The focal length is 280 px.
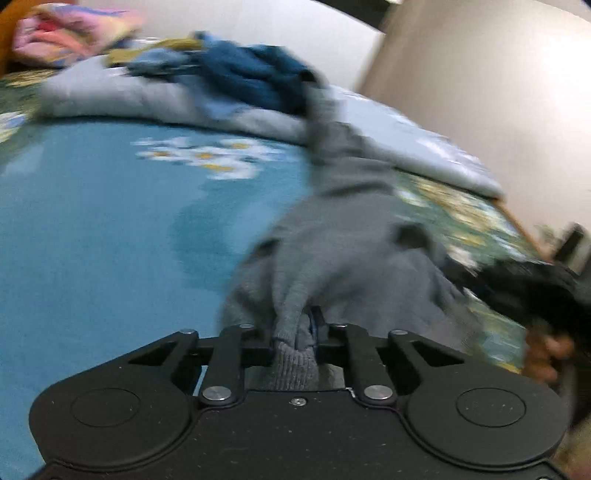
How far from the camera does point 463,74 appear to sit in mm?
1962

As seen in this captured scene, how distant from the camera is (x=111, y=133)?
0.352m

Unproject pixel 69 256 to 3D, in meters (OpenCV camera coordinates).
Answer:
(-0.213, 0.010, 0.190)

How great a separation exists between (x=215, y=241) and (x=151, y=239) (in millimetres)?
66

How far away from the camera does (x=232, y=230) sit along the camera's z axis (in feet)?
0.977

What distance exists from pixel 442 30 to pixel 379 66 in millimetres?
1057

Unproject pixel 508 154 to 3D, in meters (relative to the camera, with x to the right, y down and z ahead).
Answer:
(1.705, -0.747, 1.684)

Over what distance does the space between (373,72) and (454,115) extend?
58.15 inches

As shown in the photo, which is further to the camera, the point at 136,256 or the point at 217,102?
the point at 217,102

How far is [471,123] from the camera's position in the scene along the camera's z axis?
1.985m

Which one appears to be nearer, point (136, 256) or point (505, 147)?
point (136, 256)

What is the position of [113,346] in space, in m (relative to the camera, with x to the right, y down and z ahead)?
(-0.136, 0.074, 0.159)

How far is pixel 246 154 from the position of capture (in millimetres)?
443

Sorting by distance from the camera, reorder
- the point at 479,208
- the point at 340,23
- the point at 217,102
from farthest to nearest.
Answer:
1. the point at 340,23
2. the point at 479,208
3. the point at 217,102

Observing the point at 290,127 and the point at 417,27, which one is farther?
the point at 417,27

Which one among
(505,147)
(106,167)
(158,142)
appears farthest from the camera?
(505,147)

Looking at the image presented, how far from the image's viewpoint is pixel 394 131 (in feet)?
2.637

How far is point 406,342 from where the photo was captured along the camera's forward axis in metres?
0.086

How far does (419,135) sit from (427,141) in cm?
5.5

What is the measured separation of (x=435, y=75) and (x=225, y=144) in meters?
2.925

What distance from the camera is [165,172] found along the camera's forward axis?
1.097 ft

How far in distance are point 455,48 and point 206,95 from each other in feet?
9.769

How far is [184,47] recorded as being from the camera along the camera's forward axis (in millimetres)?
396
